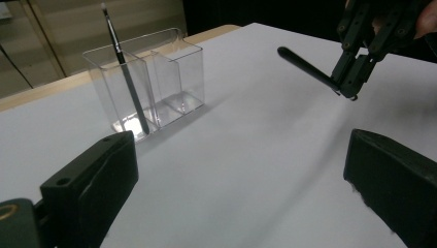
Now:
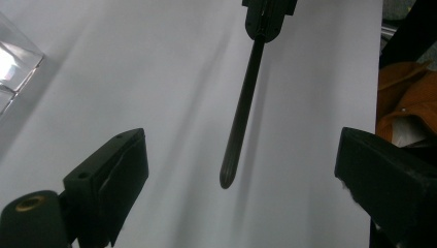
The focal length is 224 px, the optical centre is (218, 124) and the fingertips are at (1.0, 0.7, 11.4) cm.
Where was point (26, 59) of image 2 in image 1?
[196, 102]
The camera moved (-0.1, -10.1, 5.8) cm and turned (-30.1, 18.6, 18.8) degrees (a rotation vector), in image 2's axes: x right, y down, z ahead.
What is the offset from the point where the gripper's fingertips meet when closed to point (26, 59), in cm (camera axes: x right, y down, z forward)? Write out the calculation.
Same point in image 1: (196, 102)
Lens distortion: small
Without the rotation = (196, 102) rotated by (30.1, -18.6, -18.8) degrees = (70, -19)
Parallax in y = -19 − 59 = -78 px
Pixels from centre = -19 − 124 = -143 px
Depth = (focal length × move down − pixels from centre × move ahead) ÷ parallax = (224 × (-10.1) − (-143) × 5.8) ÷ (-78) = (-2262.4 − (-829.4)) ÷ (-78) = -1433 ÷ (-78) = 18.4 cm
Right of the camera ≈ -16.0 cm
Down from the camera ≈ -5.3 cm
Offset = (right, down, depth) − fingertips = (-16.0, -5.3, 18.4) − (1.0, 0.7, 11.4) = (-17.0, -6.0, 7.0) cm
Would the fingertips close on that exact spot? no
